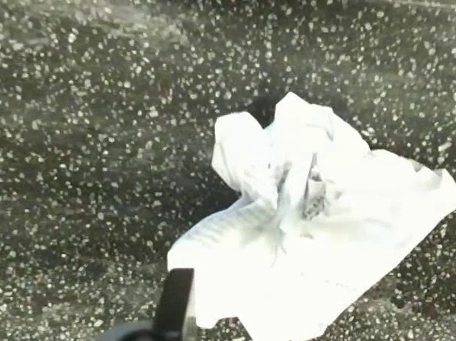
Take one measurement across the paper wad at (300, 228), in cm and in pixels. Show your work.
True span ≈ 9.5 cm
Edges: (246, 331), (354, 129)
Apparent span = √((354 − 246)² + (331 − 129)²) = 229 px
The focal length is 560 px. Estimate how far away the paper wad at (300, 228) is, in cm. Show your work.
Depth = focal length × true span ÷ apparent span = 560 × 9.5 ÷ 229 = 23.2 cm
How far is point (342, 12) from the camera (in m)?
0.212
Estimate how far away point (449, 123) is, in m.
0.232
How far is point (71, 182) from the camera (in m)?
0.251
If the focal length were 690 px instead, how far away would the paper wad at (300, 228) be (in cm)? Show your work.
Depth = focal length × true span ÷ apparent span = 690 × 9.5 ÷ 229 = 28.6 cm
